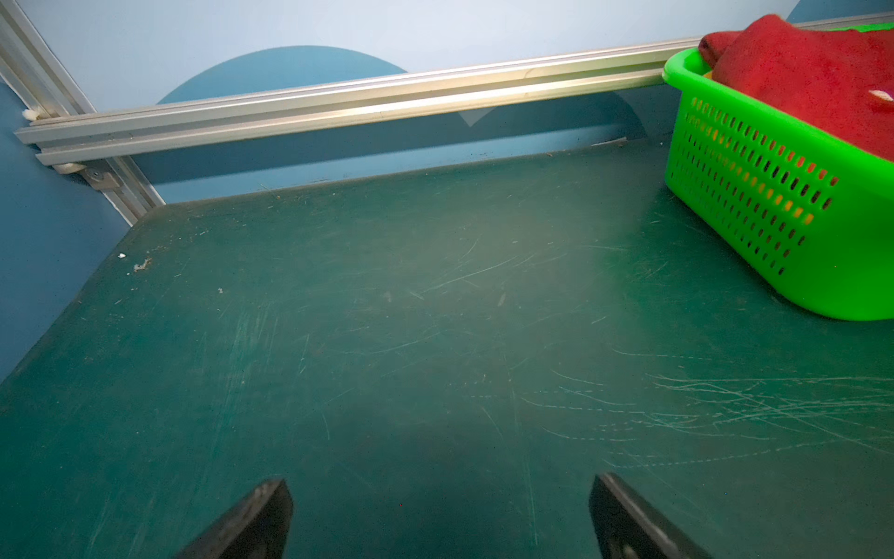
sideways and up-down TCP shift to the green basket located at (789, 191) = Right: 20.6 centimetres, up: 5.2 centimetres
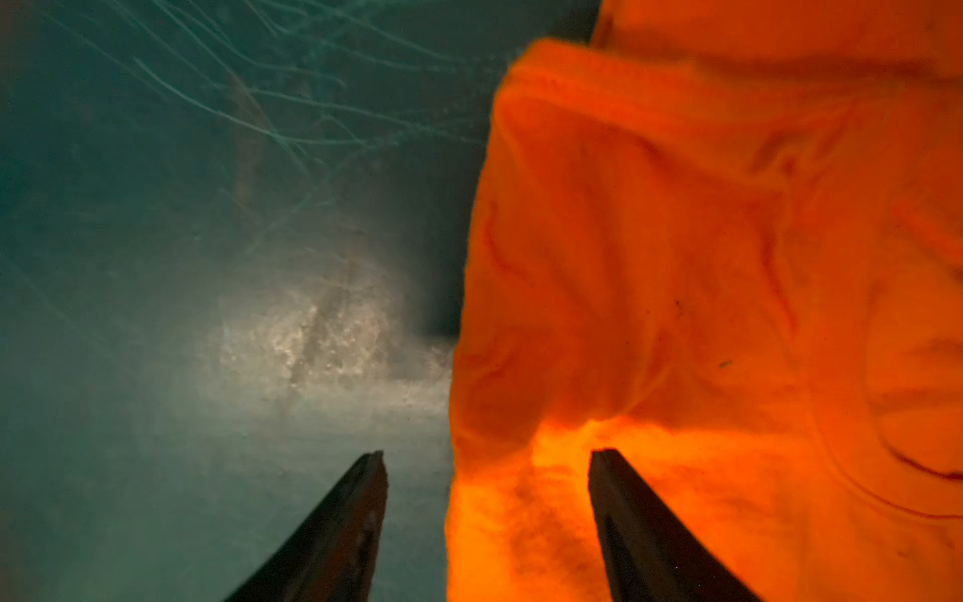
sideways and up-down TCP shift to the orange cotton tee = Right: 7.4 centimetres, up: 3.4 centimetres
